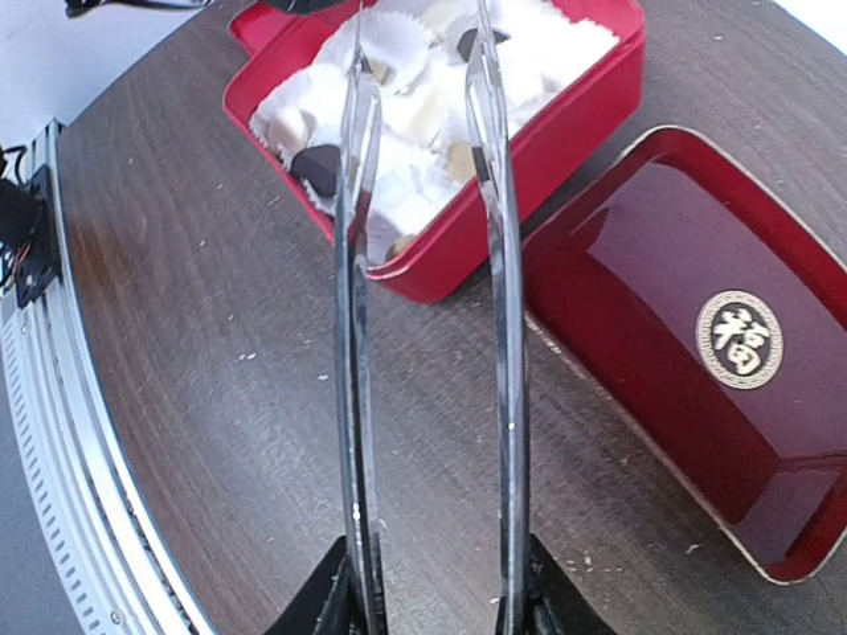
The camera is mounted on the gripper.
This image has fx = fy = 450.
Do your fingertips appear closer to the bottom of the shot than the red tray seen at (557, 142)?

Yes.

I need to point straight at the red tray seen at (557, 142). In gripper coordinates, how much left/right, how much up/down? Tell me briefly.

You'd move 5.6 centimeters to the right and 8.3 centimeters up.

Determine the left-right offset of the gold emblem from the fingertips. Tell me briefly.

16.8 centimeters to the right or so.

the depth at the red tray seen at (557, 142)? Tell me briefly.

Looks like 18.7 centimeters.

